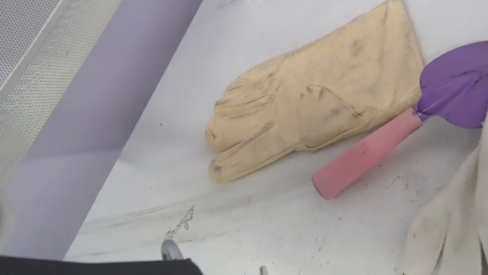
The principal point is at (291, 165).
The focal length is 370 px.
**If the camera's axes are x right, y forward, z up, what are the coordinates of the purple trowel relative to the camera, in inches?**
5.4, 11.5, 2.4

**Camera-frame coordinates of the yellow leather glove (x right, y forward, z up), in inches?**
1.5, 14.9, 2.6

